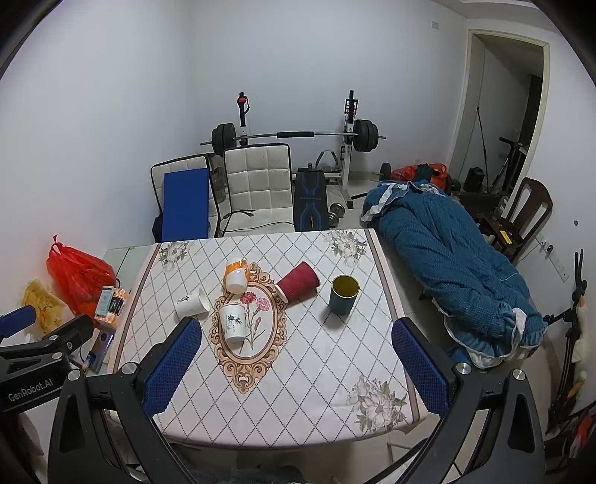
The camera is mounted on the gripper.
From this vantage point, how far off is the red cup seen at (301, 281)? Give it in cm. Roughly 64 centimetres
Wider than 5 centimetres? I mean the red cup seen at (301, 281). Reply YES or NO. YES
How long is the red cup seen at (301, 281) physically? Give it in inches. Roughly 5 inches
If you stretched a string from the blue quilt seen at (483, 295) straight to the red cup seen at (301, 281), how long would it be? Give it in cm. Roughly 110 centimetres
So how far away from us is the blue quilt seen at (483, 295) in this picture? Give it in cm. Roughly 96 centimetres
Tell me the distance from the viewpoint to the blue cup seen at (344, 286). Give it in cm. Roughly 61 centimetres
